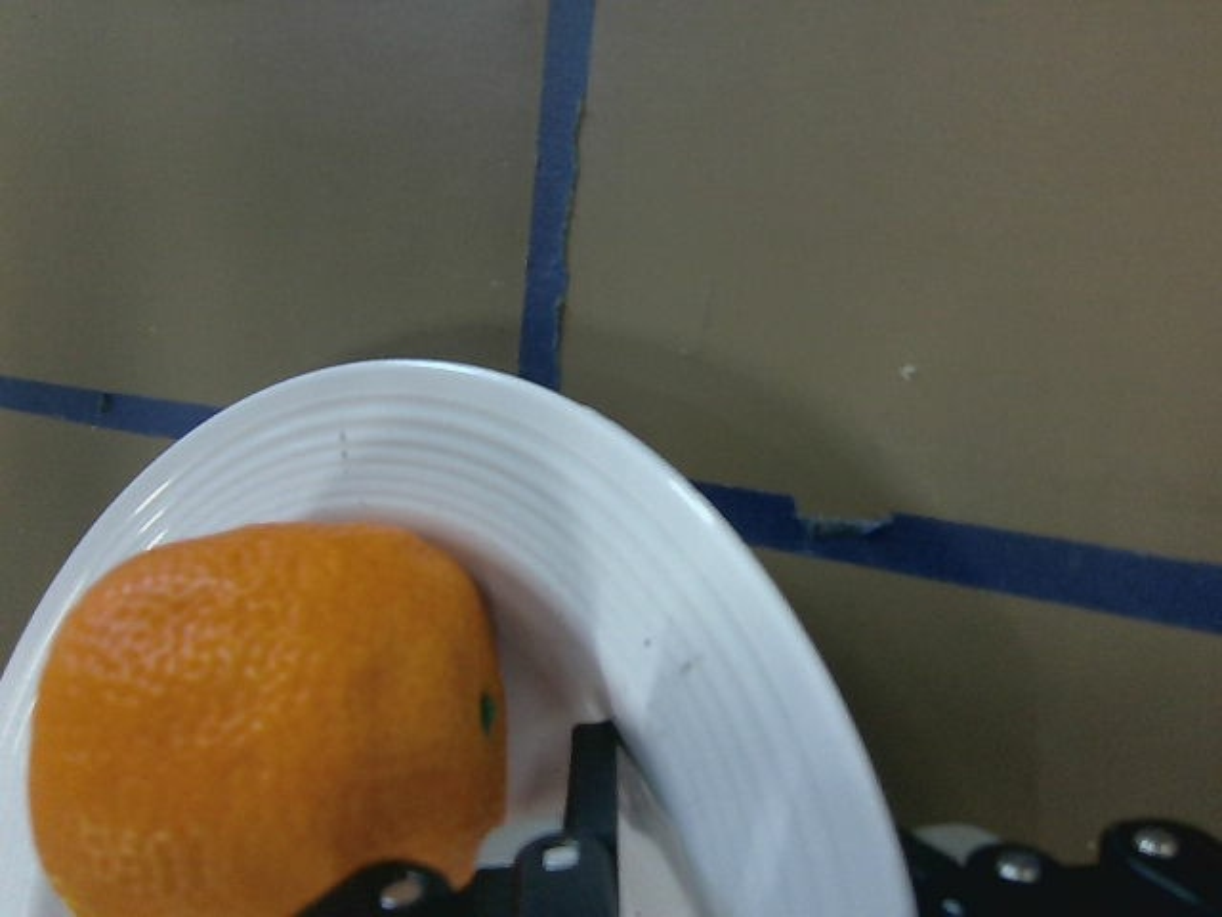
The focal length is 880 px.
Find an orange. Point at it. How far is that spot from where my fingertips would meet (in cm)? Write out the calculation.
Where the fingertips would meet: pixel (682, 784), depth ≈ 16.0 cm
Orange: pixel (258, 717), depth ≈ 13.8 cm
Ahead = object depth - fingertip depth = 13.8 - 16.0 = -2.2 cm
Right of the fingertips ≈ -6.8 cm
Down from the fingertips ≈ -1.9 cm
Straight-line distance = √(ahead² + right² + down²) = √((-2.2)² + (-6.8)² + (-1.9)²) = 7.4 cm
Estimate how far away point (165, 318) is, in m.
0.23
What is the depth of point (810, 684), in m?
0.12
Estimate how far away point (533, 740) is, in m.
0.17
